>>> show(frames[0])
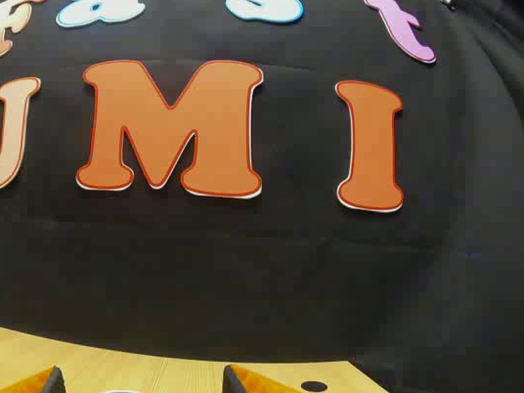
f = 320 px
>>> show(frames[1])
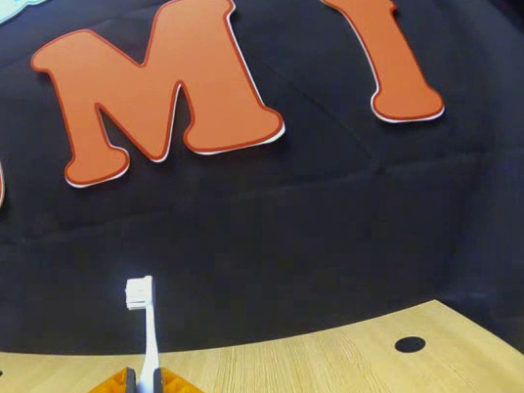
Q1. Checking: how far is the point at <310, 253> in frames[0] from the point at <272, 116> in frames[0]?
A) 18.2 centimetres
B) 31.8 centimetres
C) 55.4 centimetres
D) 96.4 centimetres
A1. B) 31.8 centimetres

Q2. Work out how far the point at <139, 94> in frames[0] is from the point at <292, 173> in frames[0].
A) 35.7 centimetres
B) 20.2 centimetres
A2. A) 35.7 centimetres

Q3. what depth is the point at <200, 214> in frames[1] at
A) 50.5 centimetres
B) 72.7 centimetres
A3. A) 50.5 centimetres

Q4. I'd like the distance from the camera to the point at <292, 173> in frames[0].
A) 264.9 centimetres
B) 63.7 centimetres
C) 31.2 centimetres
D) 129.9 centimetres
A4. B) 63.7 centimetres

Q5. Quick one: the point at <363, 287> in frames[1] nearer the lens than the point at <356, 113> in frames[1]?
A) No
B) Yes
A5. A) No

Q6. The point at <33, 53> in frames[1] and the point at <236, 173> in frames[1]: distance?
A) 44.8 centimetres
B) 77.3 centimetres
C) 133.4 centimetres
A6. A) 44.8 centimetres

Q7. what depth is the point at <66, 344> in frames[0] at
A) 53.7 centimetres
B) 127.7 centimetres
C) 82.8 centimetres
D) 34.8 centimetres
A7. A) 53.7 centimetres

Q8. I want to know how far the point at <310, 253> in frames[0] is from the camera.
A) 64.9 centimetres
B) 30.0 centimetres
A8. A) 64.9 centimetres

